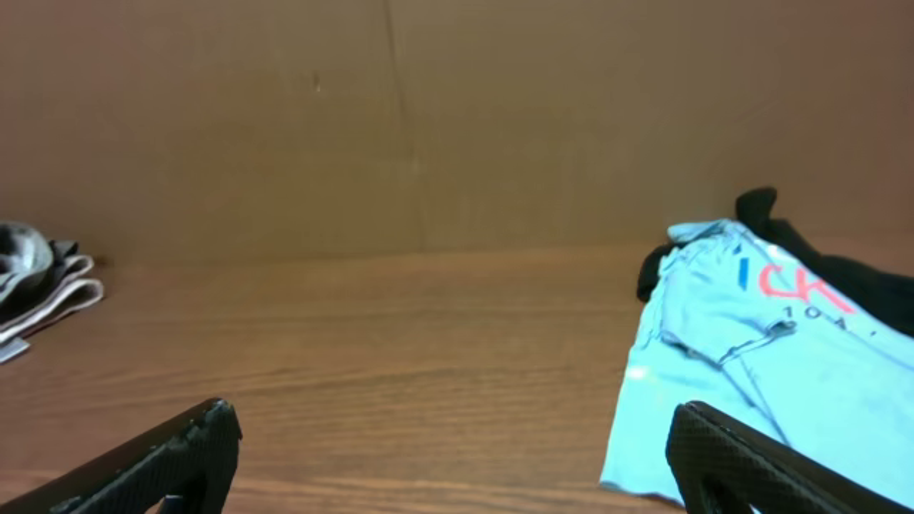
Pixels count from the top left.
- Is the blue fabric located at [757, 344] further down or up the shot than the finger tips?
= up
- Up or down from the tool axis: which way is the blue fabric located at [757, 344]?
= down
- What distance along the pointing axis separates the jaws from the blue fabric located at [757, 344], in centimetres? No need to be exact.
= 24
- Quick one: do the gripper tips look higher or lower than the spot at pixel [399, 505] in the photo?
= higher
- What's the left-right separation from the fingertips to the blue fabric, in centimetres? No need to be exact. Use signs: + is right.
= 24
